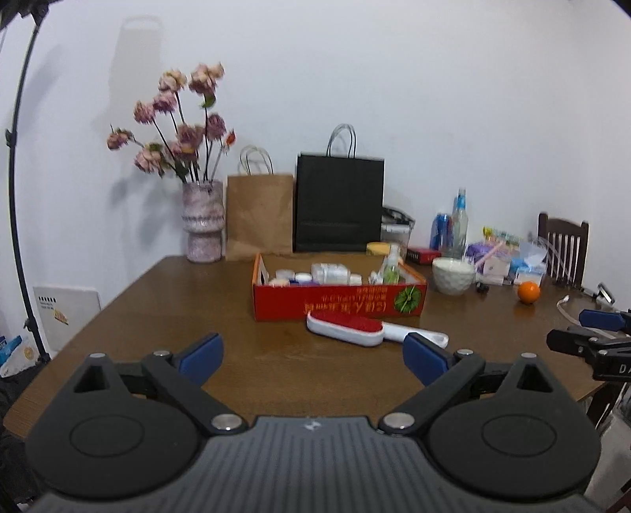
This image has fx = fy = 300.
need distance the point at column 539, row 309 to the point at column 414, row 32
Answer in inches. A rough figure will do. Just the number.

40

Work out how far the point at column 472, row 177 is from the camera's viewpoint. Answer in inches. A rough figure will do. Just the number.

39

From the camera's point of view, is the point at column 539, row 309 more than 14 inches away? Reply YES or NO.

YES.

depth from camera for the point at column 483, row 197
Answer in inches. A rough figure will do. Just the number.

40

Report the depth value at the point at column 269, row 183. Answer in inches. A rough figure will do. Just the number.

34

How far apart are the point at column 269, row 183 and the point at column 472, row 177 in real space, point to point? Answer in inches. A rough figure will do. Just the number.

30

